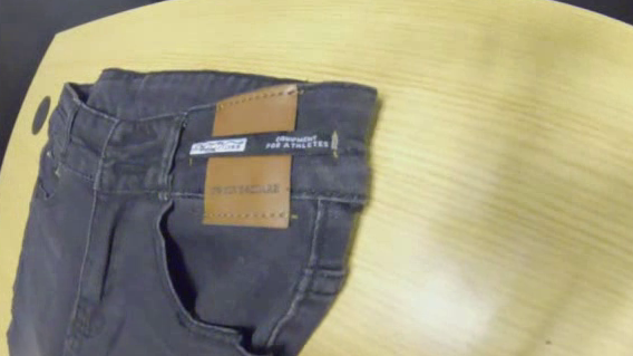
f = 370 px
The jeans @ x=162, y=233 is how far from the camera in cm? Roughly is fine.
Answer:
Approximately 17cm.
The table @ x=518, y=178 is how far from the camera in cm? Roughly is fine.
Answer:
Approximately 12cm.
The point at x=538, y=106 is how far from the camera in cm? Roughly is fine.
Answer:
Approximately 12cm.
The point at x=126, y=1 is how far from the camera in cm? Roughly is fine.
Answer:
Approximately 49cm.
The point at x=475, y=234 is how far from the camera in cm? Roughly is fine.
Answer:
Approximately 12cm.
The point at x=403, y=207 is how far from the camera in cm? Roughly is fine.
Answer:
Approximately 14cm.
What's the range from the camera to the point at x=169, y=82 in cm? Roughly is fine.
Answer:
20cm from the camera.
